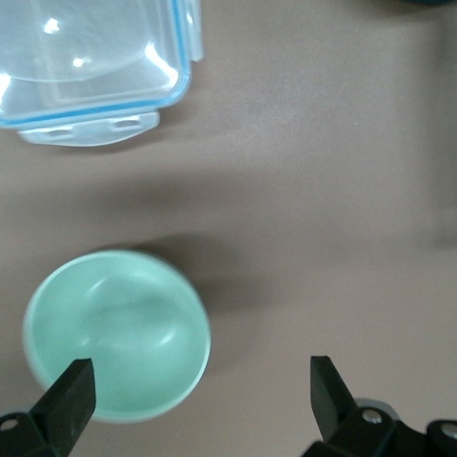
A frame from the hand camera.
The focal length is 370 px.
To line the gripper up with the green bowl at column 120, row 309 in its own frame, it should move 77 mm left and 23 mm down.
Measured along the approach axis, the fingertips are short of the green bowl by 142 mm.
